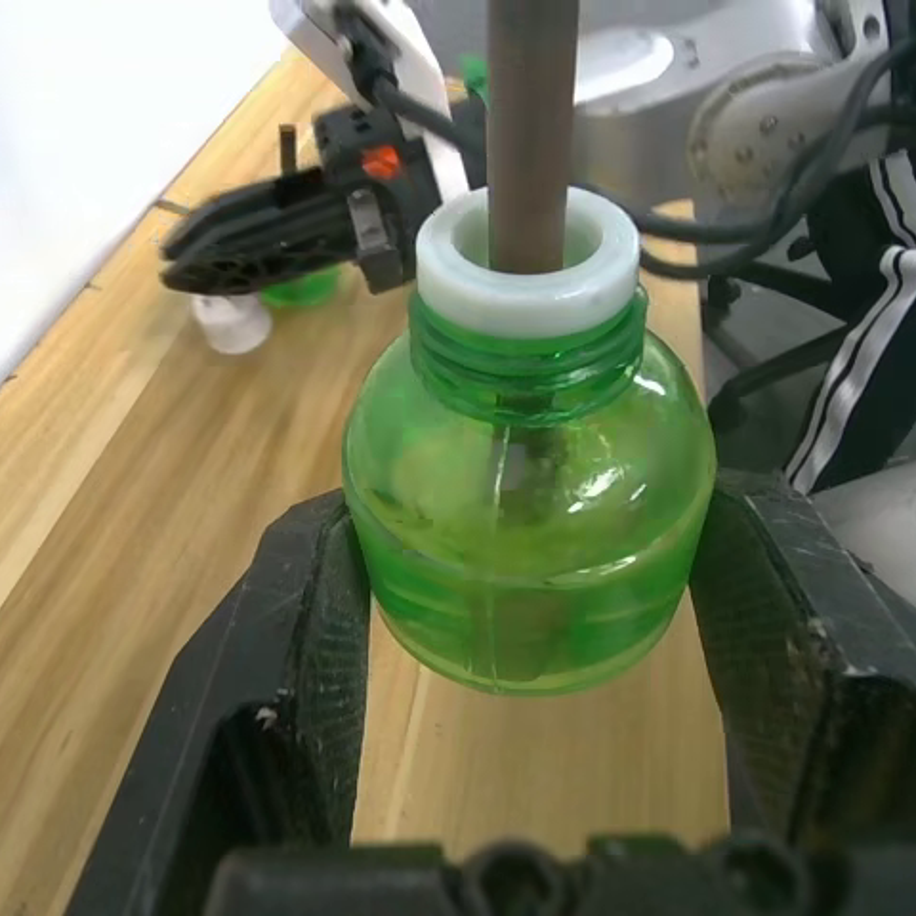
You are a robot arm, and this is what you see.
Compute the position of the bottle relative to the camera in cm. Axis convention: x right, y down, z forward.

(0.6, -0.1, 7.2)

